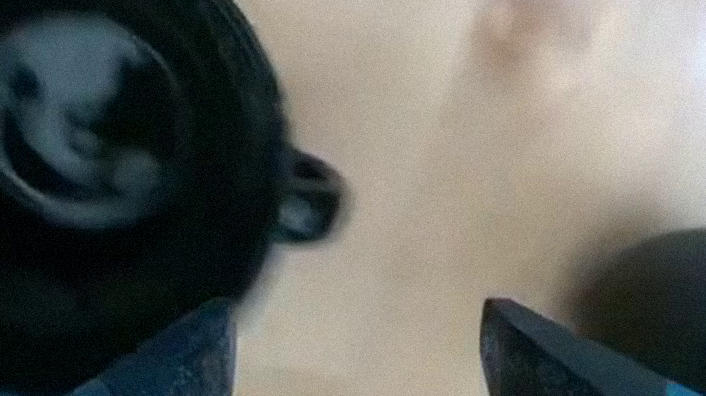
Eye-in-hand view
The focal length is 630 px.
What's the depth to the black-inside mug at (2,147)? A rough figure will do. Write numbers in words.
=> Twenty centimetres
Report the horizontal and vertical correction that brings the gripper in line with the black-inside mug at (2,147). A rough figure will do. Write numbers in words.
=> Ten centimetres to the left and one centimetre up
